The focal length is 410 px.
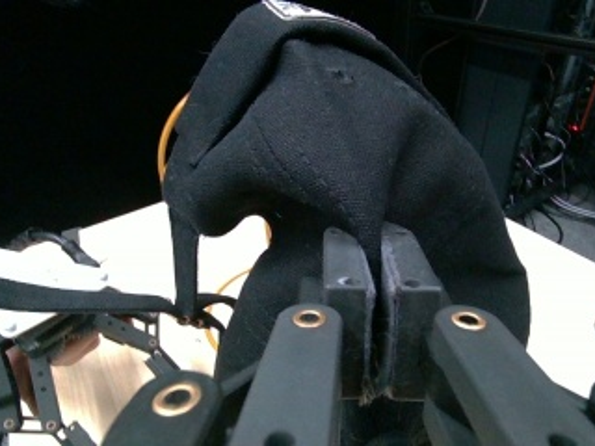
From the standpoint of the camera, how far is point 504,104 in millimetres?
1320

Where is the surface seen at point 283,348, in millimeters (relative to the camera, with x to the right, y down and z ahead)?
(-2, 19, 63)

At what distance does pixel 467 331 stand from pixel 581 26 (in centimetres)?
195.5

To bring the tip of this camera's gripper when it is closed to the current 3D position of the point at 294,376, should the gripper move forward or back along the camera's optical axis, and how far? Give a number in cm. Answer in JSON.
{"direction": "back", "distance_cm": 5.5}

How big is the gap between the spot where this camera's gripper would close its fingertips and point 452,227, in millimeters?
45

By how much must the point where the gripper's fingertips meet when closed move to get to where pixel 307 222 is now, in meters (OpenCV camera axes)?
(-0.013, -0.007, 0.015)

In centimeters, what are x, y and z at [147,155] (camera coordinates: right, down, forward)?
(-44.7, -20.5, 124.7)

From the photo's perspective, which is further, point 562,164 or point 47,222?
point 562,164

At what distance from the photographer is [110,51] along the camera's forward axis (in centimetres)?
106.7

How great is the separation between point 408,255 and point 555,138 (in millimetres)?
1869

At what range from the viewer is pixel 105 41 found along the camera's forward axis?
1.05 metres

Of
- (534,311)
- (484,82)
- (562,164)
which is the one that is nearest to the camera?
(534,311)

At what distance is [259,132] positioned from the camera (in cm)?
10.7

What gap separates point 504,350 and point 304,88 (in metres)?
0.08

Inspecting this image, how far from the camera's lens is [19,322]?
272 mm

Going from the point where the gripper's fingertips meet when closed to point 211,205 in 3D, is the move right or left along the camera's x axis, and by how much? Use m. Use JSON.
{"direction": "left", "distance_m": 0.044}

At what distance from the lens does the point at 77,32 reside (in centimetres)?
101.3

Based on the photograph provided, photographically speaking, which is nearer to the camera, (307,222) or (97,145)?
(307,222)

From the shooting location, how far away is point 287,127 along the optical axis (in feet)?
0.34

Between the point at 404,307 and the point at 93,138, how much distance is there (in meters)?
1.24

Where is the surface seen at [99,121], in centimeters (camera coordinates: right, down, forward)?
(-53.6, -27.6, 113.5)

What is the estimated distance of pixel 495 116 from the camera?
1.36m

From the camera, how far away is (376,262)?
95 mm

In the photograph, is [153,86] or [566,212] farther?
[566,212]

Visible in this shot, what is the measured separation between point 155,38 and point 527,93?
3.711ft

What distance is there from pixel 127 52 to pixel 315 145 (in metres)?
1.17

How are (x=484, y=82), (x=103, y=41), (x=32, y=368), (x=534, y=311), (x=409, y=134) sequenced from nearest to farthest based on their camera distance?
(x=409, y=134) → (x=32, y=368) → (x=534, y=311) → (x=103, y=41) → (x=484, y=82)
